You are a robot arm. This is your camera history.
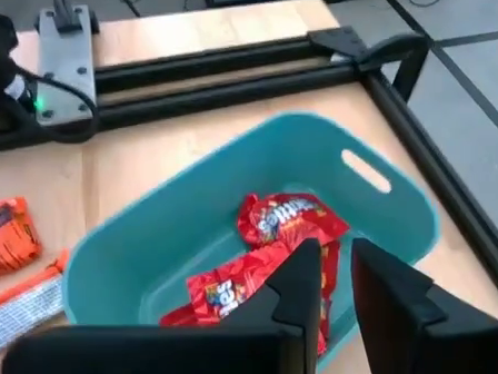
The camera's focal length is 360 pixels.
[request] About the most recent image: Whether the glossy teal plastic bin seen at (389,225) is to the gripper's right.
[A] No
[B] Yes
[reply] [B] Yes
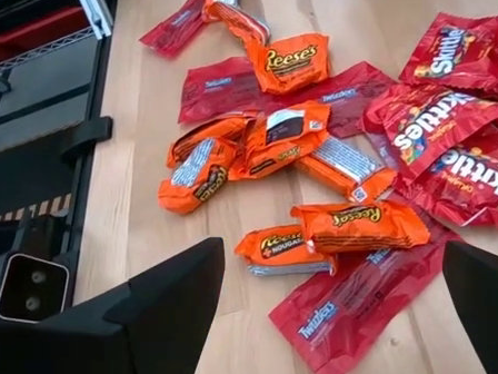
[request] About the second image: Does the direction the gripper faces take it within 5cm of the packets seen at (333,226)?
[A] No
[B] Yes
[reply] [B] Yes
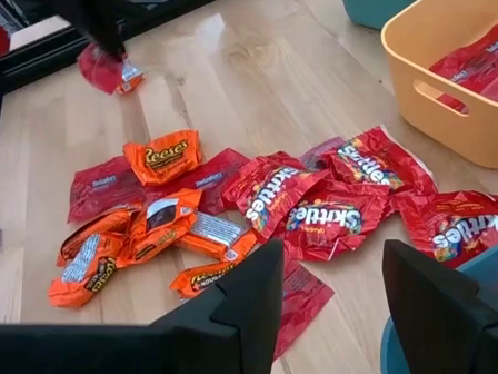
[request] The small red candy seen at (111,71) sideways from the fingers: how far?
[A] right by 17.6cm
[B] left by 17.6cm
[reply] [B] left by 17.6cm
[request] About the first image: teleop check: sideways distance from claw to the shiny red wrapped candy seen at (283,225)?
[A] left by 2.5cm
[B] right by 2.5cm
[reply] [A] left by 2.5cm
